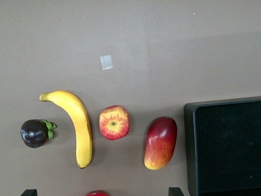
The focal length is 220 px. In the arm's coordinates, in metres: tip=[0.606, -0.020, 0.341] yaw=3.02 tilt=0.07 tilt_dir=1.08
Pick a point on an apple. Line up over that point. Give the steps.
Apple: pixel (114, 122)
Where the gripper would land: (117, 118)
Error right in the picture ≈ -0.004 m
Error up in the picture ≈ -0.009 m
Picture right, in the arm's axes = (cos(yaw), sin(yaw)) = (cos(3.02), sin(3.02)) = (-0.993, 0.121)
Picture up, in the arm's axes = (-sin(yaw), cos(yaw)) = (-0.121, -0.993)
Move = error right * picture right + error up * picture up = -0.004 * (-0.993, 0.121) + (-0.009) * (-0.121, -0.993) = (0.005, 0.008) m
Goal = tip + move = (0.606, -0.020) + (0.005, 0.008) = (0.611, -0.012) m
Distance to move = sqrt(0.005^2 + 0.008^2) = 0.009 m
Lined up before the move (within 0.02 m)? 0.009 < 0.02, so yes
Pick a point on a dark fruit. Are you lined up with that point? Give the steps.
Dark fruit: pixel (34, 133)
Where the gripper would land: (117, 118)
Error right in the picture ≈ -0.174 m
Error up in the picture ≈ -0.030 m
Picture right, in the arm's axes = (cos(yaw), sin(yaw)) = (cos(3.02), sin(3.02)) = (-0.993, 0.121)
Picture up, in the arm's axes = (-sin(yaw), cos(yaw)) = (-0.121, -0.993)
Move = error right * picture right + error up * picture up = -0.174 * (-0.993, 0.121) + (-0.030) * (-0.121, -0.993) = (0.176, 0.009) m
Goal = tip + move = (0.606, -0.020) + (0.176, 0.009) = (0.782, -0.011) m
Distance to move = sqrt(0.176^2 + 0.009^2) = 0.176 m
Lined up (within 0.02 m)? 0.176 >= 0.02, so no
